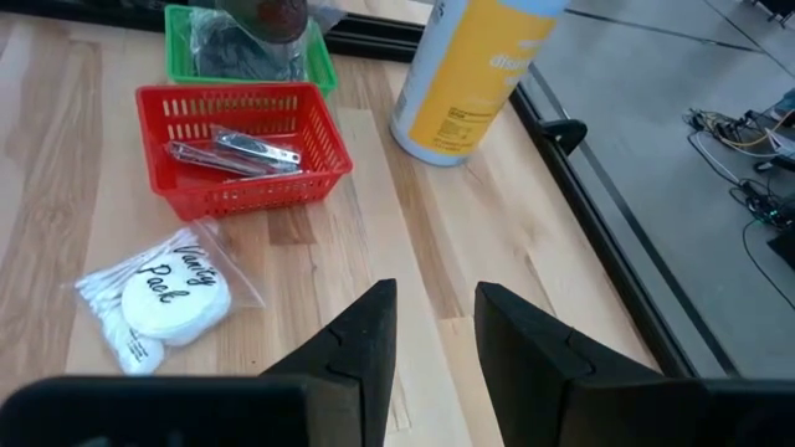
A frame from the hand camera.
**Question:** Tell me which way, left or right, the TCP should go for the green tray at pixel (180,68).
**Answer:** Left, no doubt.

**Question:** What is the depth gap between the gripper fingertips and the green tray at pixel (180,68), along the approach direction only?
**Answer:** The green tray at pixel (180,68) is 11.8 inches ahead.

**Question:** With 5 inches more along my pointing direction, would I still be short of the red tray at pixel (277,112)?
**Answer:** yes

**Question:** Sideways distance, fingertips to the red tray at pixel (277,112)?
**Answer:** About 5.1 inches to the left, I think.

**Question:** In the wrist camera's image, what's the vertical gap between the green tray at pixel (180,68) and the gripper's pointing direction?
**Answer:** You need 2.4 inches up.

